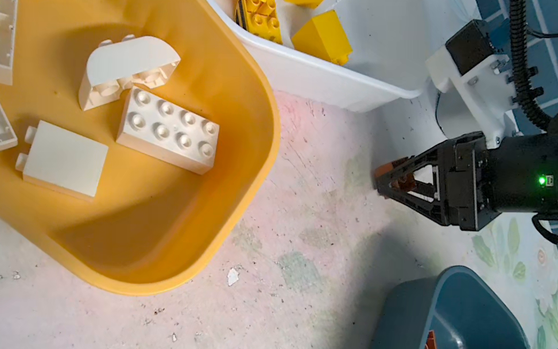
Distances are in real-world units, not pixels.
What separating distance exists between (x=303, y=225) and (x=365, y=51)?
196 mm

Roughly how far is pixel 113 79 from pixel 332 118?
0.217m

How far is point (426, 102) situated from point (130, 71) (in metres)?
0.375

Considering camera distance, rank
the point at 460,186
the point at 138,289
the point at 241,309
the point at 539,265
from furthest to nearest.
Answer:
the point at 539,265 → the point at 460,186 → the point at 241,309 → the point at 138,289

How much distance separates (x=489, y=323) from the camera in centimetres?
38.7

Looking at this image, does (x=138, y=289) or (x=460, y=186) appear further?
(x=460, y=186)

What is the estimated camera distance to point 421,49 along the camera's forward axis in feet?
1.283

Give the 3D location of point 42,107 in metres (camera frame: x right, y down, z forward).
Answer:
(-0.146, -0.037, 0.240)

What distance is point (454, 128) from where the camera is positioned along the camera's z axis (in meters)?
0.497

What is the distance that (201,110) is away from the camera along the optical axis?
0.971 ft

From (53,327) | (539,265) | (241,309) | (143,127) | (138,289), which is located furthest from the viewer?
(539,265)

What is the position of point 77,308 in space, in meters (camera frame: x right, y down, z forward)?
(-0.123, 0.076, 0.223)

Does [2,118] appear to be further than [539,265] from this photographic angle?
No

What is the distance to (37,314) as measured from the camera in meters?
0.210

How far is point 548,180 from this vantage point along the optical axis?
0.284 m

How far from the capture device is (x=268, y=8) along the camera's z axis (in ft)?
1.107

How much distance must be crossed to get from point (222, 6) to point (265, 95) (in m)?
0.127

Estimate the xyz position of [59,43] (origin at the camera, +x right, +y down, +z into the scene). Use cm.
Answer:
(-14.2, -7.7, 25.6)

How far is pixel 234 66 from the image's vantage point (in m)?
0.260

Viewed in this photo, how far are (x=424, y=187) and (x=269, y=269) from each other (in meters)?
0.152

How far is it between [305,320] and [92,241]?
17.8cm

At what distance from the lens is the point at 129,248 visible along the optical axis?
0.246 meters

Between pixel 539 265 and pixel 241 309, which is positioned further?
pixel 539 265
